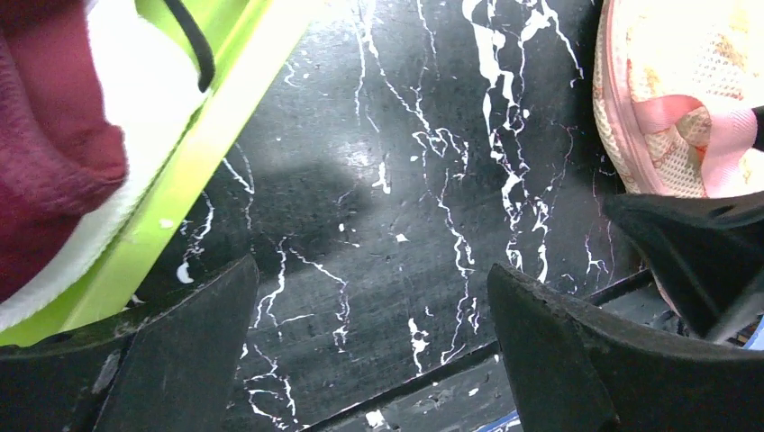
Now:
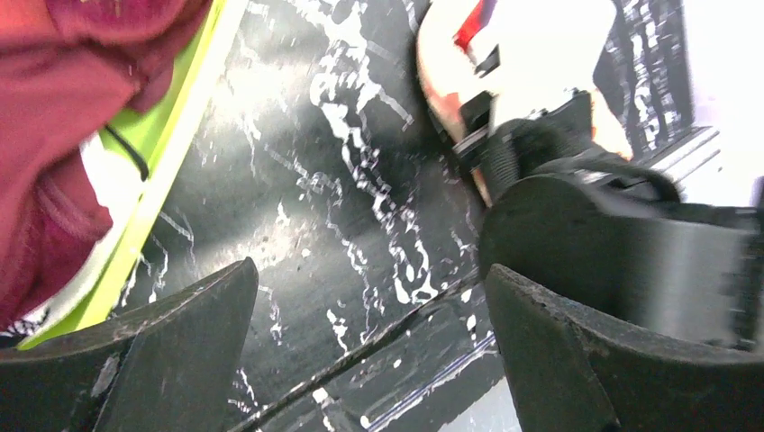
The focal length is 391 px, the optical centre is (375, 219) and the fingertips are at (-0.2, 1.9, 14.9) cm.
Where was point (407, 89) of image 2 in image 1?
[590, 25]
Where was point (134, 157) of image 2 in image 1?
[193, 42]
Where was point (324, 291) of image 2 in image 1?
[413, 292]
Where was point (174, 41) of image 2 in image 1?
out of view
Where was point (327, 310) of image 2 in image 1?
[410, 317]
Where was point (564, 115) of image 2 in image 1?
out of view
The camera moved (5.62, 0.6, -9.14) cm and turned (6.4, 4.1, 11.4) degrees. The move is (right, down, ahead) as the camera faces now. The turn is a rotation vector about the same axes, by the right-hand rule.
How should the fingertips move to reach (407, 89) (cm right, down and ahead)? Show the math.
Same point in image 1: (590, 25)
Lens distortion: small
With the camera's turn undone = (590, 25) rotated by (-6.4, -4.1, -11.4) degrees = (511, 49)
Parallax in x = 511 - 407 = 104 px
Pixels from centre = 511 - 375 = 136 px
Depth = (focal length * move right - pixels from centre * move ahead) / parallax = (391 * 5.62 - 136 * (-9.14)) / 104 = (2197.42 - (-1243.04)) / 104 = 3440.46 / 104 = 33.1 cm
Right of the camera = (x - centre x) * depth / focal length = (407 - 375) * 33.1 / 391 = 2.7 cm
Down from the camera = (y - centre y) * depth / focal length = (89 - 219) * 33.1 / 391 = -11.0 cm
Offset = (right, down, depth) - fingertips = (2.7, -11.0, 33.1) - (-0.2, 1.9, 14.9) = (2.9, -12.9, 18.2) cm
Would closing now pinch that exact spot? no
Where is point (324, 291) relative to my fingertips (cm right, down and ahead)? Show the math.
Same point in image 1: (413, 292)
Lens distortion: small
With the camera's turn undone = (413, 292) rotated by (-6.4, -4.1, -11.4) degrees = (404, 331)
Parallax in x = 404 - 324 = 80 px
Pixels from centre = 404 - 375 = 29 px
Depth = (focal length * move right - pixels from centre * move ahead) / parallax = (391 * 5.62 - 29 * (-9.14)) / 80 = (2197.42 - (-265.06)) / 80 = 2462.48 / 80 = 30.8 cm
Right of the camera = (x - centre x) * depth / focal length = (324 - 375) * 30.8 / 391 = -4.0 cm
Down from the camera = (y - centre y) * depth / focal length = (291 - 219) * 30.8 / 391 = 5.7 cm
Offset = (right, down, depth) - fingertips = (-4.0, 5.7, 30.8) - (-0.2, 1.9, 14.9) = (-3.8, 3.8, 15.9) cm
Would closing now pinch that exact spot? no
